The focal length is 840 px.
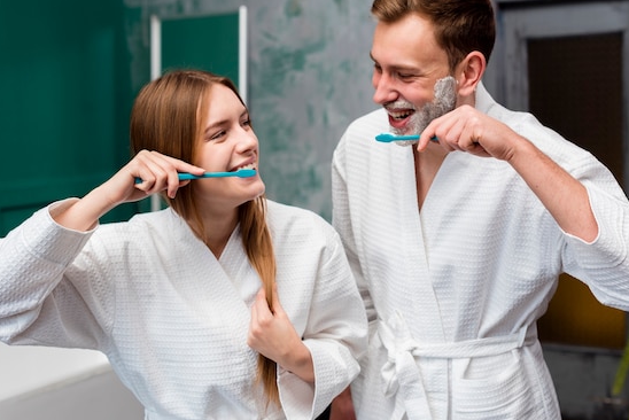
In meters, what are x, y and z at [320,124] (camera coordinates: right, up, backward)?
(0.03, 0.40, -3.92)

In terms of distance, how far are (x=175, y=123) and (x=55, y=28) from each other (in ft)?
8.80

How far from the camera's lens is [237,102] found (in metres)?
1.37

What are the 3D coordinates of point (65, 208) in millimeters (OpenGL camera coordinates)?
(-346, 2, -1170)

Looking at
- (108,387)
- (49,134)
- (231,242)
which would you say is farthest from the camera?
(49,134)

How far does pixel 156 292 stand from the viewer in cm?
135

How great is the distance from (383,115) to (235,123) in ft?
1.42

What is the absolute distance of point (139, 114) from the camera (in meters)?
1.37

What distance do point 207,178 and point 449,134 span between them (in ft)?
1.27

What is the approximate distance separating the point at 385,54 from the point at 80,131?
2.73 m

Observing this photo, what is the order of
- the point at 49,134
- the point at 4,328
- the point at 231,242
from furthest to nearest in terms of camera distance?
the point at 49,134, the point at 231,242, the point at 4,328

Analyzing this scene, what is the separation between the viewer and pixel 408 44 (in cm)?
145

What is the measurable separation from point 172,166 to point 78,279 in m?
0.23

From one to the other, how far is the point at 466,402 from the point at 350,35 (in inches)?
102

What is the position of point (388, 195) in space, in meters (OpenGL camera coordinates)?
(0.14, 0.03, -1.62)

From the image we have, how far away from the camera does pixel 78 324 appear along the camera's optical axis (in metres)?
1.30

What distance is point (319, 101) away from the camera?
391 cm

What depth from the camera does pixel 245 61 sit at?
4.02 meters

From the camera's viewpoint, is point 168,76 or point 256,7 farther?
point 256,7

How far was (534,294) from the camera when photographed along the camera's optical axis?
1.51 m

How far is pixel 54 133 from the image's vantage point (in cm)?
373

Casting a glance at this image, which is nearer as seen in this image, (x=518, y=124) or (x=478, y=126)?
(x=478, y=126)

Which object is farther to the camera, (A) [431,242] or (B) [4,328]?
(A) [431,242]
